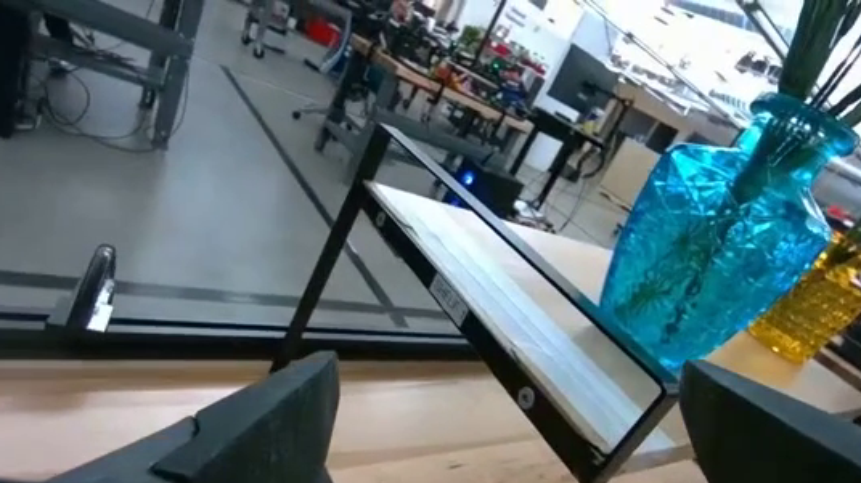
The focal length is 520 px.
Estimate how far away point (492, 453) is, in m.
0.38
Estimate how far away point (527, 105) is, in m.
3.68
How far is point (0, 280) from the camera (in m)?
1.41
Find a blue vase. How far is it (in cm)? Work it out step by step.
Location: (726, 233)
Edges: (658, 160), (796, 281)
Apparent size = √((796 - 658)² + (281 - 160)²) = 184 px
Physical size ≈ 8.1 cm
Depth = focal length · physical size / apparent size = 520 · 8.1 / 184 = 22.9 cm
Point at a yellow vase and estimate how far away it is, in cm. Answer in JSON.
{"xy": [829, 299], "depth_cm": 39.7}
